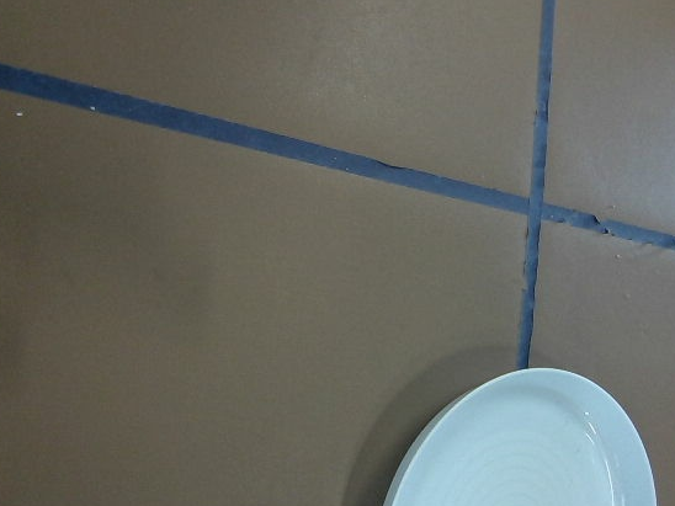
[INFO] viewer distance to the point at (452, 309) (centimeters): 30.1
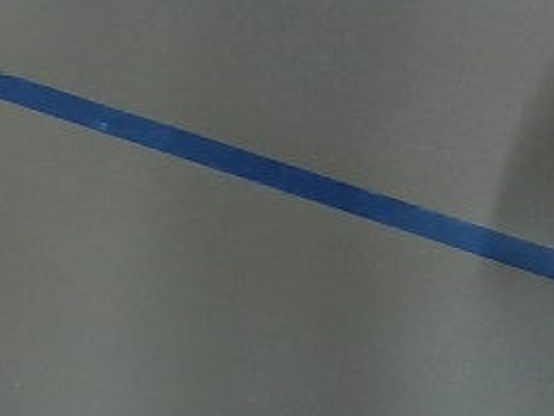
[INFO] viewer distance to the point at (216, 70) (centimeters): 35.6
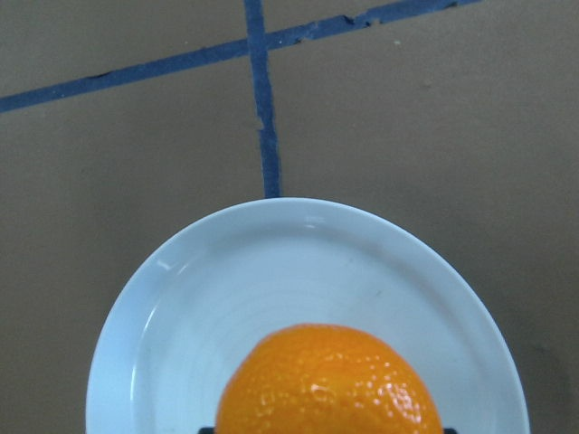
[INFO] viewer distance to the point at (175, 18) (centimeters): 23.7
